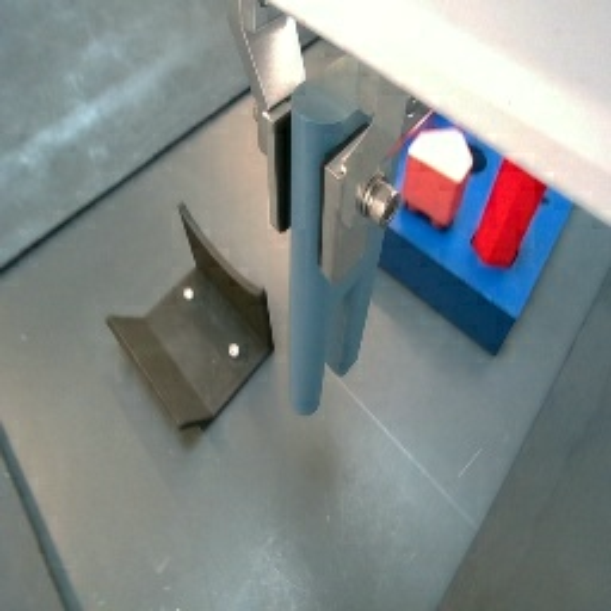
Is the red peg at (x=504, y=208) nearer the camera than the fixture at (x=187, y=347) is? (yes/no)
yes
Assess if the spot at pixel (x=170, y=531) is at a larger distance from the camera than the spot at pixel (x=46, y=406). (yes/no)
no
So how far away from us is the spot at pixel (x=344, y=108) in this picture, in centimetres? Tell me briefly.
It's about 11.2 cm away.
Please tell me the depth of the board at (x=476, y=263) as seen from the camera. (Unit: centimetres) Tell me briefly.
34.2 cm from the camera.
